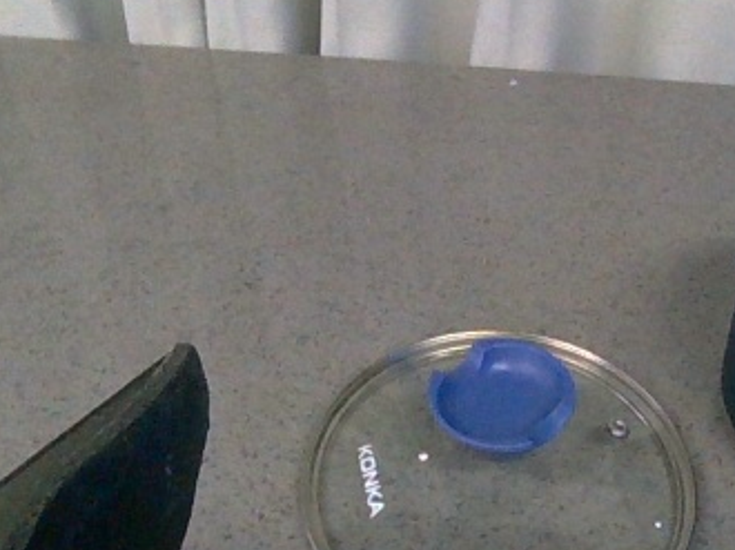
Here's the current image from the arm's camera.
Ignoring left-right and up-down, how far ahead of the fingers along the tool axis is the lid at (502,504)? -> 18.2cm
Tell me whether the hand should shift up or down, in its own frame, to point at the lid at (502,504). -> down
